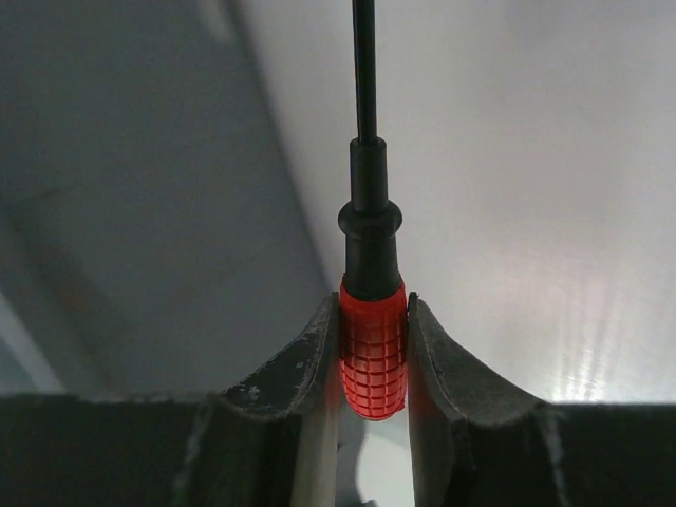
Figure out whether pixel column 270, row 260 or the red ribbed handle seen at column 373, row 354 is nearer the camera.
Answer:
The red ribbed handle seen at column 373, row 354.
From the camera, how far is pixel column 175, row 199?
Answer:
About 23.2 cm.
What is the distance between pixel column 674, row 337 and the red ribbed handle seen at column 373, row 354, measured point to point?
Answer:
About 16.3 cm.
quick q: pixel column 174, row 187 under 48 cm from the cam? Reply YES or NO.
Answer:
YES.
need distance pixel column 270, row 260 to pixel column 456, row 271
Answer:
About 11.0 cm.
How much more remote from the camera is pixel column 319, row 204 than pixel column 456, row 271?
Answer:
About 4.6 cm.
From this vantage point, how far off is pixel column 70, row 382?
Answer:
About 19.4 cm.
